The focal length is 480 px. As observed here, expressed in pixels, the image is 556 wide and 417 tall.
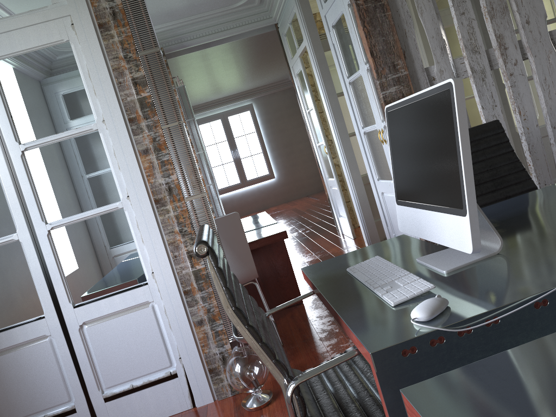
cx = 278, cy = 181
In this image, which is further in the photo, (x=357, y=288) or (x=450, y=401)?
(x=357, y=288)

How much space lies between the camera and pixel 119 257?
101 inches

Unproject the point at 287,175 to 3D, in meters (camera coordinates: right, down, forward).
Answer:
(0.24, -0.17, 12.39)

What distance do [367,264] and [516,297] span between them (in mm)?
592

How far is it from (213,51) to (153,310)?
5.50 meters

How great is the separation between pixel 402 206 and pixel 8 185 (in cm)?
201

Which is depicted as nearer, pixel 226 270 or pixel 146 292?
pixel 226 270

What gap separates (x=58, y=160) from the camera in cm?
252

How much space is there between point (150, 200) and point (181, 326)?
697 mm

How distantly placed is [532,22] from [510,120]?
5.77 ft

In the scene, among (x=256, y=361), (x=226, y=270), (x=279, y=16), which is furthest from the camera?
(x=279, y=16)

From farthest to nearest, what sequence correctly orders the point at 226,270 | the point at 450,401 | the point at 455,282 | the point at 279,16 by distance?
the point at 279,16, the point at 226,270, the point at 455,282, the point at 450,401

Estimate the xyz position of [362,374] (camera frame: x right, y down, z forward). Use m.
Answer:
(0.26, 0.59, 1.47)

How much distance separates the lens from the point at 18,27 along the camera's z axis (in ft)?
8.07

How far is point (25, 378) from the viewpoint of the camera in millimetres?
2509

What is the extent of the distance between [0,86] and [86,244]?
36.4 inches

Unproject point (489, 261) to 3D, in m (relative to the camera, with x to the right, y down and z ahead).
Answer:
(0.56, 0.21, 1.26)

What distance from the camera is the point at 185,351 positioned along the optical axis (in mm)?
2577

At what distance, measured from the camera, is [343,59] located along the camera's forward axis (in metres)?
3.96

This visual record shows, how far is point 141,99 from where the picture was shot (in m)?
2.52

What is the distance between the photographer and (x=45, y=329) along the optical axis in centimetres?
251

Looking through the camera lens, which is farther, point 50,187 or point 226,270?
point 50,187

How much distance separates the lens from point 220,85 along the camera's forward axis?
1029 cm
